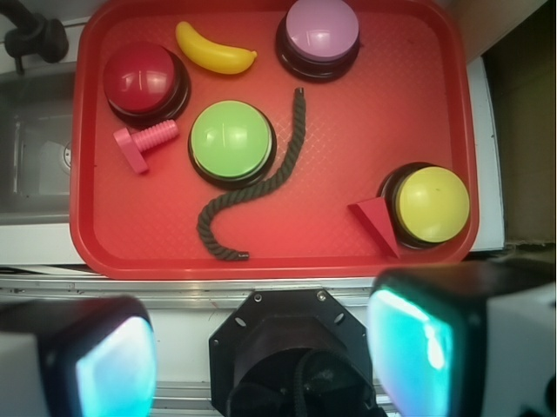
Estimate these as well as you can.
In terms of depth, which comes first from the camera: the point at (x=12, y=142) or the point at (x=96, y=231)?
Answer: the point at (x=96, y=231)
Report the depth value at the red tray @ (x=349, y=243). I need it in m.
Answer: About 0.288 m.
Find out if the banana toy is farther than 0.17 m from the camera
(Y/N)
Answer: Y.
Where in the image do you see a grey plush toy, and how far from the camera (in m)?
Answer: I don't see any grey plush toy in this image.
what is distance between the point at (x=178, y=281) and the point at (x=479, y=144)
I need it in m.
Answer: Estimated: 0.348 m.
